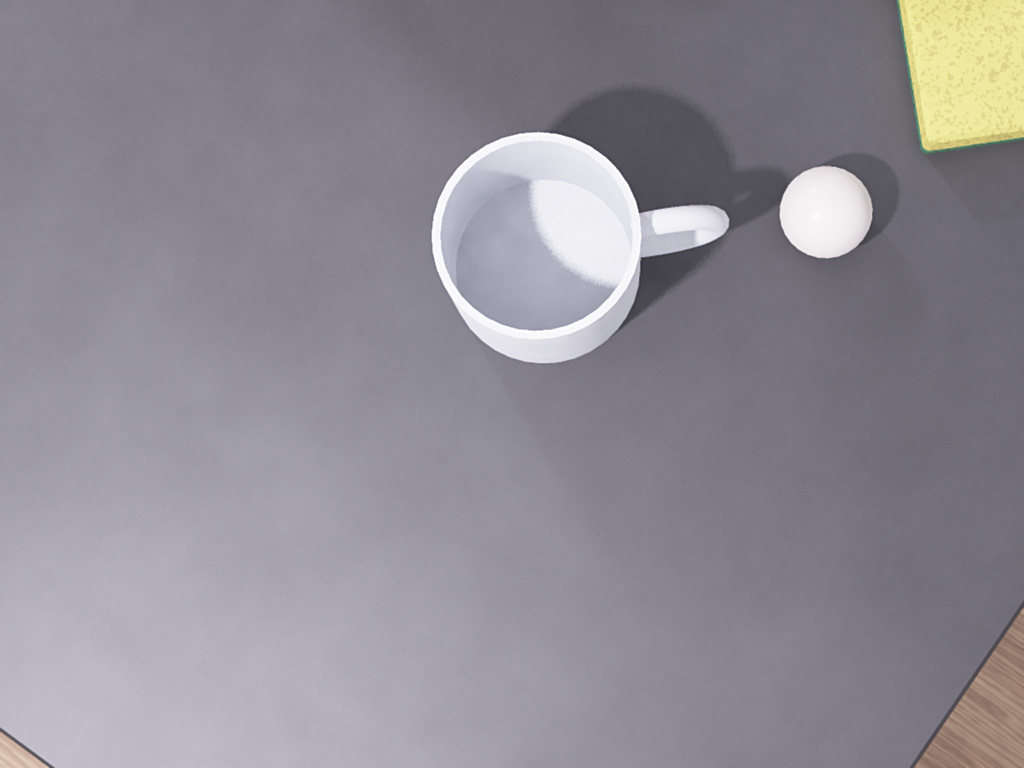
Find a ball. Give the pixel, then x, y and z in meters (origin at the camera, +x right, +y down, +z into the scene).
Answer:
[826,212], at (0.128, -0.070, 0.889)

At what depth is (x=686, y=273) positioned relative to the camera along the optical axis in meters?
0.927

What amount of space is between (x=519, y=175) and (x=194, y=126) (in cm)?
14.6

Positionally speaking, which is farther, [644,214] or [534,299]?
[534,299]

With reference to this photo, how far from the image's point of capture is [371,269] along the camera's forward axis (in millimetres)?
935

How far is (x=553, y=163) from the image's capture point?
0.894 metres

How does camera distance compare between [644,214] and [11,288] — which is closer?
[644,214]

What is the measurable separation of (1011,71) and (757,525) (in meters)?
0.216

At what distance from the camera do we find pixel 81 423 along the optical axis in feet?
3.065

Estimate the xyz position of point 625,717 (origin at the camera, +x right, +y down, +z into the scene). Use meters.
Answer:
(0.047, 0.139, 0.909)

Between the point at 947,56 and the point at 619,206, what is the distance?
0.498 ft

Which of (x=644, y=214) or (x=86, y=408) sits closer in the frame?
(x=644, y=214)

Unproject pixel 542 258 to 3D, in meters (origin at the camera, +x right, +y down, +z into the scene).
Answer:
(0.013, -0.053, 0.927)

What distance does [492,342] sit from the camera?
901 millimetres

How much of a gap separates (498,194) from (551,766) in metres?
0.243

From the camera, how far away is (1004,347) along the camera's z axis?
917 millimetres

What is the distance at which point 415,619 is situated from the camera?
918 millimetres

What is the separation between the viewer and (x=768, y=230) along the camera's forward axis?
0.927 meters
